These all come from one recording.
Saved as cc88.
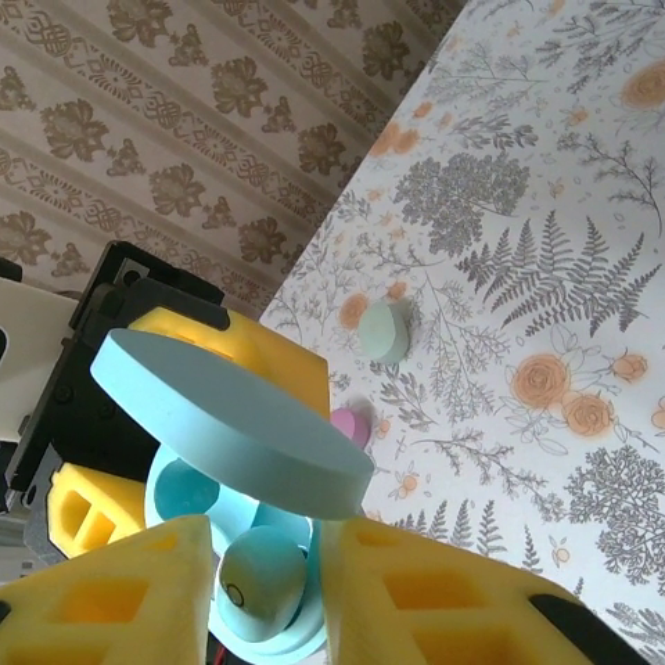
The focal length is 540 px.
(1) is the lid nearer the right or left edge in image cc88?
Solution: Left
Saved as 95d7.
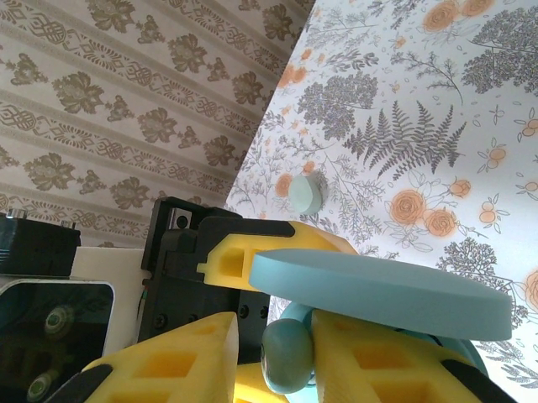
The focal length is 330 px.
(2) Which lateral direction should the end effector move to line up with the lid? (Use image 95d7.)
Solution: Right
